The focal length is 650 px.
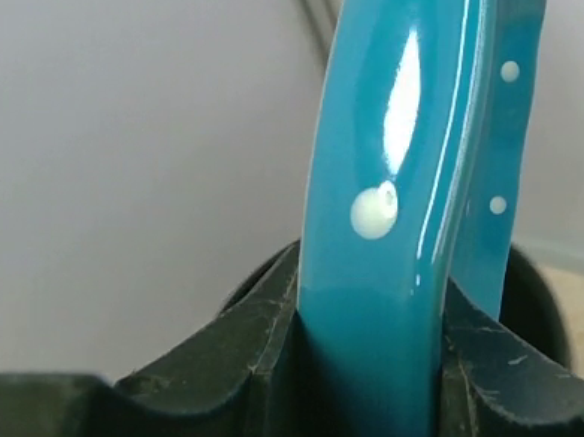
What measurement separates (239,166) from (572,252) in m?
0.39

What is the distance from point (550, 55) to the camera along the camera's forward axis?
20.95 inches

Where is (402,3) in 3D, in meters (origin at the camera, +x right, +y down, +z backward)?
(0.016, -0.031, -0.091)

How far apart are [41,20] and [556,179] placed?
49.3cm

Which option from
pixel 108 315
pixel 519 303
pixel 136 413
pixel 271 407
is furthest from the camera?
pixel 108 315

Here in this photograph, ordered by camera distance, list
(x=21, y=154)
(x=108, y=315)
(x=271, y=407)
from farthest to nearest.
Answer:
(x=108, y=315) → (x=21, y=154) → (x=271, y=407)

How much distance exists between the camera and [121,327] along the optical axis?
1.765 feet

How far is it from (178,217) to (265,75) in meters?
0.15

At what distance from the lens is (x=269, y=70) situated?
59.7 centimetres

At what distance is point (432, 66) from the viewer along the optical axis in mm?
89

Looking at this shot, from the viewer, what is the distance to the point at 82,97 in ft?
1.53

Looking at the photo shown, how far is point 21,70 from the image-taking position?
42.9 centimetres

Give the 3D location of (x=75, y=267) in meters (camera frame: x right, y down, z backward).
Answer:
(-0.157, 0.035, -0.494)

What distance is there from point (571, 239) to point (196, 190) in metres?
0.42

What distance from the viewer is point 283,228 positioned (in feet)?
2.17

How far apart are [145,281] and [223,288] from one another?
0.09 m

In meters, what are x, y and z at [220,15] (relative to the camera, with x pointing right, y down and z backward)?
(-0.059, -0.170, -0.538)

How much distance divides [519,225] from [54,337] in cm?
50.0

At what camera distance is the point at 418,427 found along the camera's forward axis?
93 mm

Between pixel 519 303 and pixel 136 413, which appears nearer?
pixel 136 413

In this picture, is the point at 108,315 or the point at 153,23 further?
the point at 108,315

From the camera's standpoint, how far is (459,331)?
93 millimetres

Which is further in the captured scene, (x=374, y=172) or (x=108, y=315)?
(x=108, y=315)
